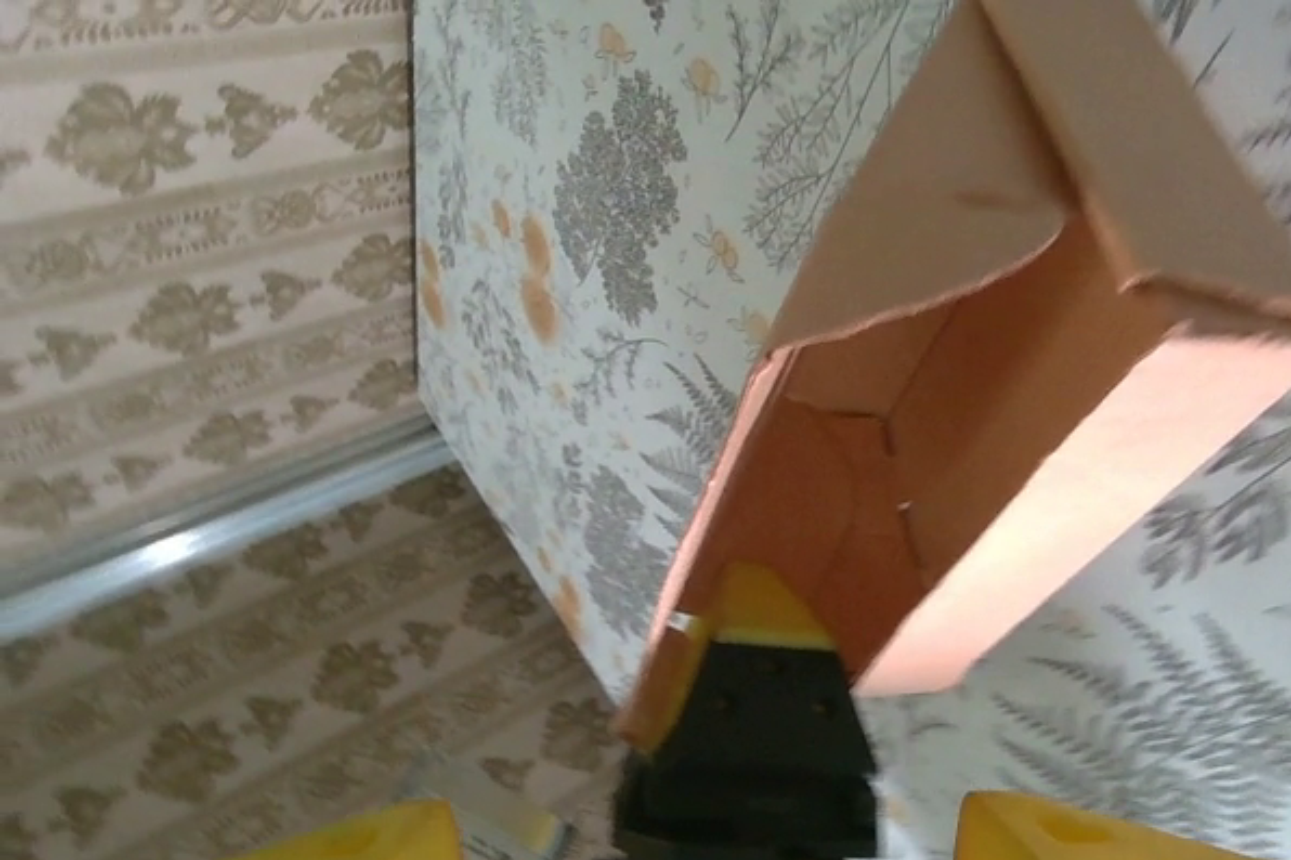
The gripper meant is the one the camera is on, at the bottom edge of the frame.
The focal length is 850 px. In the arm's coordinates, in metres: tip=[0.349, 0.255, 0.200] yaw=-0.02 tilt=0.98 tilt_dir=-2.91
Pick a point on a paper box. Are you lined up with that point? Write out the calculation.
Paper box: at (1051, 293)
Spot straight below the gripper: right of the image
Error right in the image ≈ -0.048 m
Error up in the image ≈ 0.019 m
Image right, in the arm's axes = (cos(yaw), sin(yaw)) = (cos(-0.02), sin(-0.02)) = (1.000, -0.020)
Image up, in the arm's axes = (-sin(yaw), cos(yaw)) = (0.020, 1.000)
Move = error right × image right + error up × image up = -0.048 × (1.000, -0.020) + 0.019 × (0.020, 1.000) = (-0.048, 0.020) m
Goal = tip + move = (0.349, 0.255) + (-0.048, 0.020) = (0.301, 0.275) m
Length of the move = √((-0.048)² + 0.020²) = 0.052 m
Lined up (within 0.02 m)? 0.052 ≥ 0.02, so no
